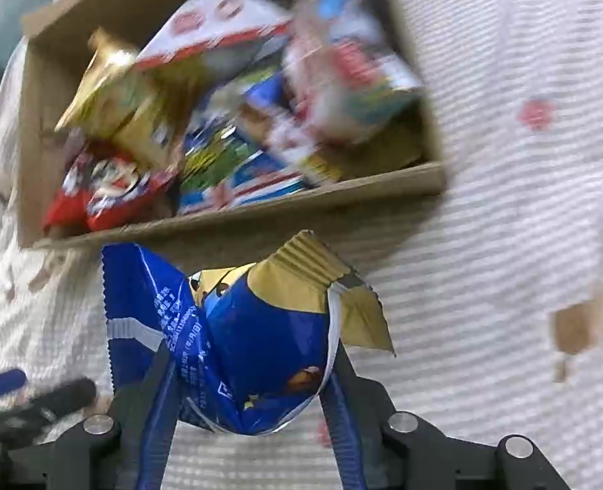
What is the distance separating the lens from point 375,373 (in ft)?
0.648

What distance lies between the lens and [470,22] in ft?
0.827

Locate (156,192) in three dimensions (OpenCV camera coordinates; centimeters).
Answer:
(-9.9, -3.7, 26.0)

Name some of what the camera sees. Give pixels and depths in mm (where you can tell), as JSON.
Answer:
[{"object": "cardboard box", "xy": [241, 214]}, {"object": "red bag", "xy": [103, 191], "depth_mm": 243}, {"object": "yellow bag", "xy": [131, 101], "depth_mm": 237}, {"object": "bed", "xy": [558, 204], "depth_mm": 185}, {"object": "blue snack bag", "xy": [228, 334], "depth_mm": 106}]

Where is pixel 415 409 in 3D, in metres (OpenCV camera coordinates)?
(0.059, 0.081, 0.183)

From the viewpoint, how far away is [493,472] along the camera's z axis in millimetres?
68

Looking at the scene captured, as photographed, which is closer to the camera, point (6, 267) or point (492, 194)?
point (492, 194)

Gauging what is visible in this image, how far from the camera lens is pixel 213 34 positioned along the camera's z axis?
213 mm

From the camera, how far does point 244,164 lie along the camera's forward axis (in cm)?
22.1

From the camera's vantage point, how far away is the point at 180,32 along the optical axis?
0.714 ft

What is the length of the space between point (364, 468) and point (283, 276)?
0.055 metres

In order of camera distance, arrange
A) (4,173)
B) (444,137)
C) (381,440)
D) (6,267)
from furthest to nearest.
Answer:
(4,173)
(6,267)
(444,137)
(381,440)

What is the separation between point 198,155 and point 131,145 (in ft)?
0.164

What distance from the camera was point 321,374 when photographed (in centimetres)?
10.2

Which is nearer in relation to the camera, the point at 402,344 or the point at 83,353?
the point at 402,344

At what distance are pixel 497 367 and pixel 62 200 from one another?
28.8cm

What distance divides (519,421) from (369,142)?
0.169 meters

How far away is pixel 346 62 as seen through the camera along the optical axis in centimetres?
15.0
